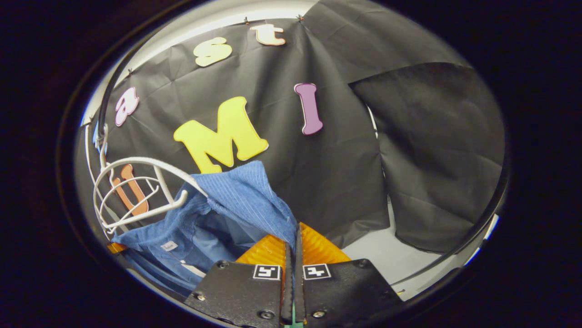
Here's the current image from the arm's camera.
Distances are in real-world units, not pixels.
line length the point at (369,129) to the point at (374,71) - 14.3 in
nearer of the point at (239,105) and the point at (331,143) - The point at (239,105)
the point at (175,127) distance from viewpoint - 17.6 in
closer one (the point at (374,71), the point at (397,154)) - The point at (374,71)
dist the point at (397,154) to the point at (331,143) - 14.1 in
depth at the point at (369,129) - 27.1 in
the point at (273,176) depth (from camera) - 25.5 in
